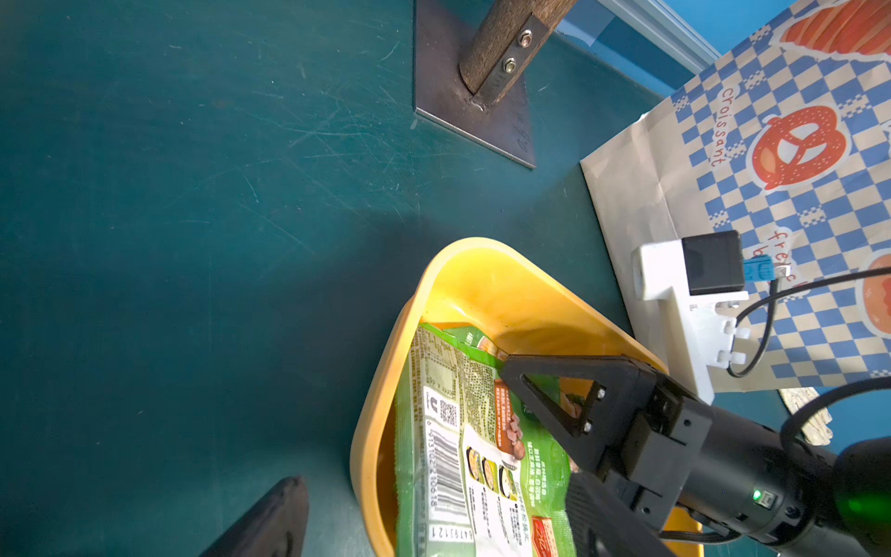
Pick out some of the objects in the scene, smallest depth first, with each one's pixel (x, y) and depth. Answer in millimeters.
1. green snack bag: [477, 474]; 162 mm
2. yellow plastic basket: [485, 284]; 190 mm
3. metal stand: [441, 95]; 270 mm

